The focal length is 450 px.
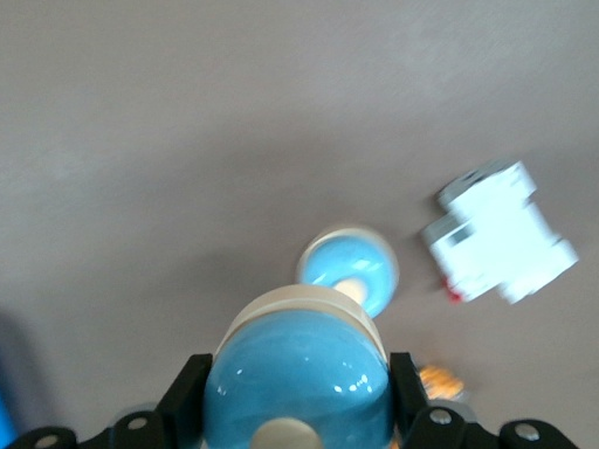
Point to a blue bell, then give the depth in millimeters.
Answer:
(300, 394), 122 millimeters

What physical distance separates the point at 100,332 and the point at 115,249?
0.066 m

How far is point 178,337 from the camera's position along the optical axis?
33.5cm

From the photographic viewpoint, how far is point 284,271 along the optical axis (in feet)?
1.034

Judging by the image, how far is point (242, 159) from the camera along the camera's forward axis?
0.978 ft

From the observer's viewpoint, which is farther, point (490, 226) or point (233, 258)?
point (233, 258)

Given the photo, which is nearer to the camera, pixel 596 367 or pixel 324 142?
pixel 324 142

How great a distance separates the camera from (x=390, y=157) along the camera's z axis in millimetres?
288

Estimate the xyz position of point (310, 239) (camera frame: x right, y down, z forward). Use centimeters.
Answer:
(0.8, 1.0, 30.8)

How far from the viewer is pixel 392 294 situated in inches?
12.28

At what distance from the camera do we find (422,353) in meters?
0.321

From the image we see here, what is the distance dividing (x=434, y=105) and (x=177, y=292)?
0.216m

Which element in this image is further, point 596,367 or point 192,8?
point 596,367

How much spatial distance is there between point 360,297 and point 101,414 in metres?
0.229

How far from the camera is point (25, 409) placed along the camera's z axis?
0.363 metres

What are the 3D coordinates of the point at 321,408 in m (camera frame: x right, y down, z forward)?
(0.006, 0.049, 0.122)

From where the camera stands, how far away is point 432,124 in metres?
0.280
